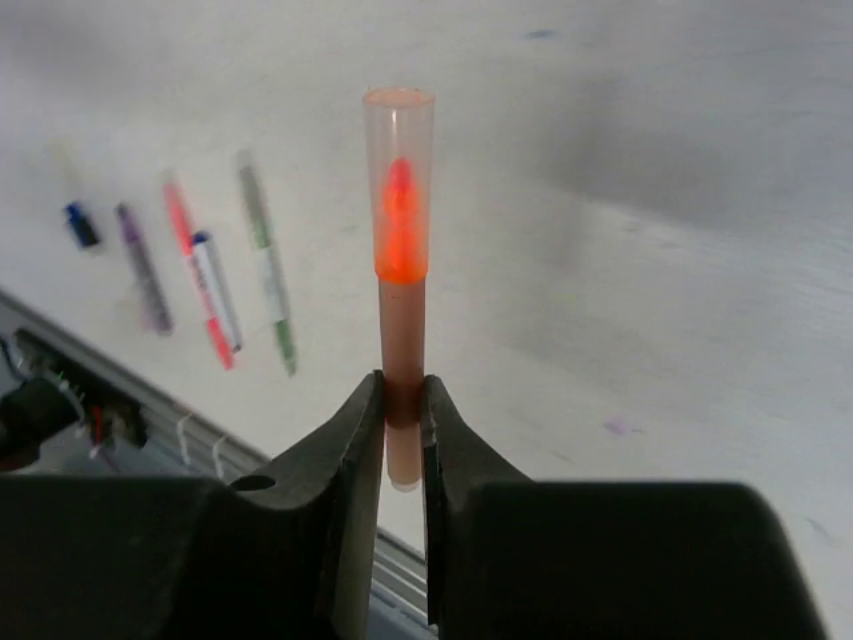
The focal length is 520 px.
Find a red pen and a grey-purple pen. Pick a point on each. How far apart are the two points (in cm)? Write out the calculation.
Red pen: at (176, 207), depth ≈ 32.9 cm
Grey-purple pen: at (155, 306), depth ≈ 39.3 cm
Offset across the image ≈ 7.6 cm
Depth offset = 39.3 - 32.9 = 6.4 cm
Distance = √(offset across the image² + depth offset²) = √(7.6² + 6.4²) = 9.9 cm
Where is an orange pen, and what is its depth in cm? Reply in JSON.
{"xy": [397, 114], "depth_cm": 9.6}
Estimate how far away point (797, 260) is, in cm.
17.6
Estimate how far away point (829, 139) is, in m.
0.16
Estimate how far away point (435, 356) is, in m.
0.28
